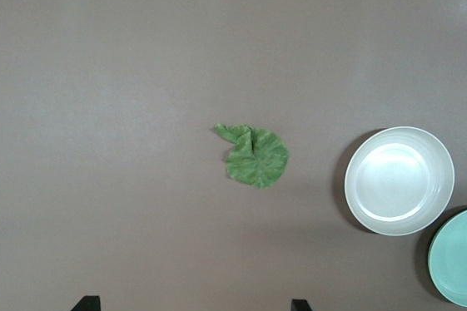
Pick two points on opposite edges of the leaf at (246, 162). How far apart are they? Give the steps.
Real span ≈ 10.0 cm
Endpoints: (242, 182), (254, 128)
Span in the image = √((254 − 242)² + (182 − 128)²) = 55 px
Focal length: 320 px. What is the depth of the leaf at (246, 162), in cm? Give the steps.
Distance from the camera = focal length × real span / span in the image = 320 × 10.0 / 55 = 58.2 cm
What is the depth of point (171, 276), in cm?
62.3
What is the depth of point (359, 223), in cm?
61.0
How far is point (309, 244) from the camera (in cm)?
61.5
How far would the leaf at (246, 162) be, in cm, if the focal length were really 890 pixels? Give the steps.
Distance from the camera = focal length × real span / span in the image = 890 × 10.0 / 55 = 161.8 cm
